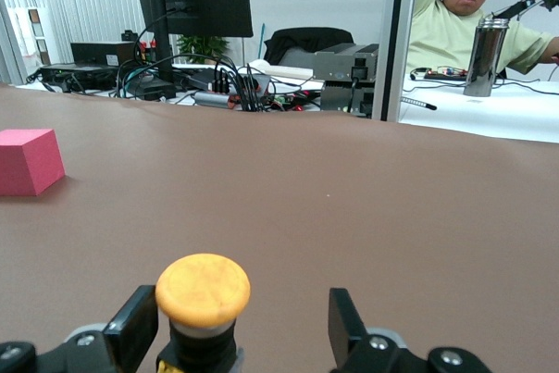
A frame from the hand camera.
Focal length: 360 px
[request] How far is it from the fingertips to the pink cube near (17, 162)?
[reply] 33.5 centimeters
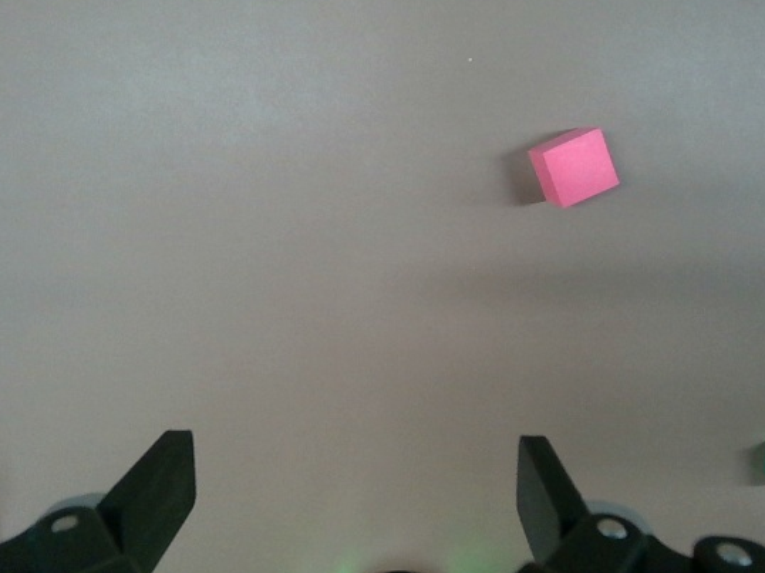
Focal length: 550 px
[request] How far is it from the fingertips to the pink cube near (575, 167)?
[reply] 44.0 centimeters
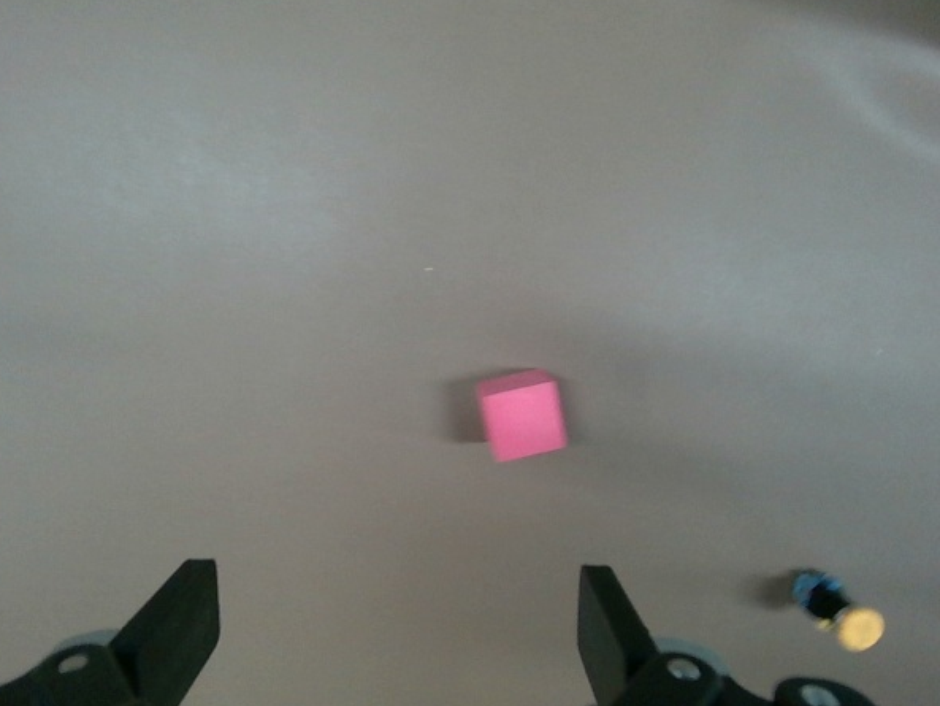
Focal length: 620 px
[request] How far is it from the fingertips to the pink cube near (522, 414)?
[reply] 36.2 centimeters
